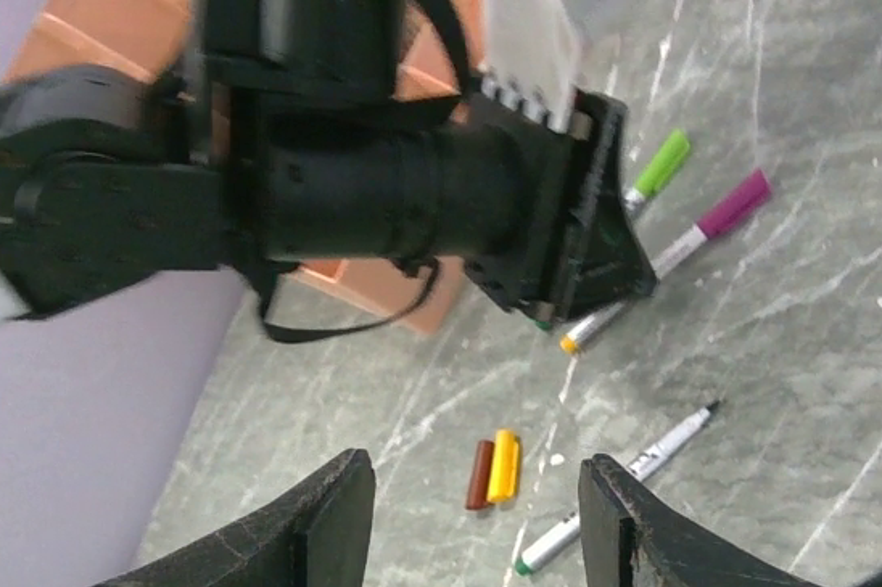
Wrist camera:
**Question:** Would the centre of the photo get closer to the green cap at (673, 151) if the green cap at (673, 151) were nudged slightly rightward?
**Answer:** No.

**Question:** Reading the camera's view from left to right, is the gripper reached after the magenta-purple pen cap at (749, 193)?
**Answer:** No.

